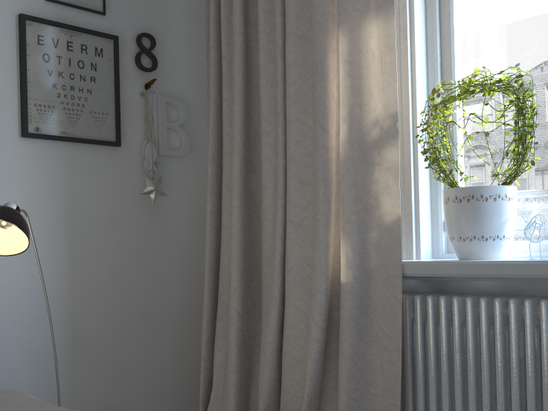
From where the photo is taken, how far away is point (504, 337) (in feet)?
5.73

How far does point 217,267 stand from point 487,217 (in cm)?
102

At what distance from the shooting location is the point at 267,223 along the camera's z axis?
2.23 m

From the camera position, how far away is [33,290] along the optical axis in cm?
228

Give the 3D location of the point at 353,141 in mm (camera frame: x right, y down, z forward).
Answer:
(239, -191, 1979)

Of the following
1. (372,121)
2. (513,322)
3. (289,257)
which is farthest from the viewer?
(289,257)

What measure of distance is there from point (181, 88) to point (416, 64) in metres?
1.04

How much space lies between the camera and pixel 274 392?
2.15 m

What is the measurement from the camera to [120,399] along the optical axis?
8.08ft

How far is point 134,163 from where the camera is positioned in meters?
2.58

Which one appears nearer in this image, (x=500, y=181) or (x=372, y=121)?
(x=500, y=181)

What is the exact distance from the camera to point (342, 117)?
2.00 metres

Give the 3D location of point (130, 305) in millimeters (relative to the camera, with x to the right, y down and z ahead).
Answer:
(-545, 380, 2521)

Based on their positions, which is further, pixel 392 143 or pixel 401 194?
pixel 401 194

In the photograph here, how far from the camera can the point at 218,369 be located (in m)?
2.29

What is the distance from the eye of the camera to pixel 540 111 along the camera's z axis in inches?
76.3

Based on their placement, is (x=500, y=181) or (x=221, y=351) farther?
(x=221, y=351)

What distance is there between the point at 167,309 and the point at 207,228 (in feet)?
1.44

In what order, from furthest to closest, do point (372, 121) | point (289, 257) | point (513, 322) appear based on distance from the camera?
point (289, 257), point (372, 121), point (513, 322)

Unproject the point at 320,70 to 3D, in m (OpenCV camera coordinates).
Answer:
(0.14, -0.41, 2.04)

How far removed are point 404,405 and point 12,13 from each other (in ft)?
5.98

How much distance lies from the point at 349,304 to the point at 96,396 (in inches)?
41.6

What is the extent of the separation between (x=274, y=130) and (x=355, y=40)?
0.42 m
